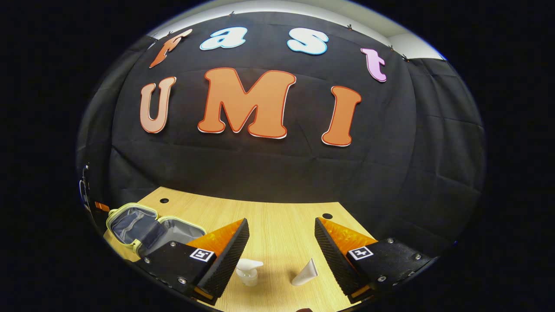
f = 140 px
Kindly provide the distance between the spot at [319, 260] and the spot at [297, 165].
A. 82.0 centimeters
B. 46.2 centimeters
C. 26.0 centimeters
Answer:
B
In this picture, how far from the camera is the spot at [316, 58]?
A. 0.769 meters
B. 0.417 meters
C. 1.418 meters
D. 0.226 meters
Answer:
B
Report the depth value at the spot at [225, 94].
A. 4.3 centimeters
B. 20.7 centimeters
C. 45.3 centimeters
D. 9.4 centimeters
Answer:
C
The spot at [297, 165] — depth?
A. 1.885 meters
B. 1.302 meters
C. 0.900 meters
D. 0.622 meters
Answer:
D
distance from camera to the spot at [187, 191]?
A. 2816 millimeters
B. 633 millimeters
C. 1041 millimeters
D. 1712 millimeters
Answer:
B
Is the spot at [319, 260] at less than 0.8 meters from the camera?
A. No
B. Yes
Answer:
B
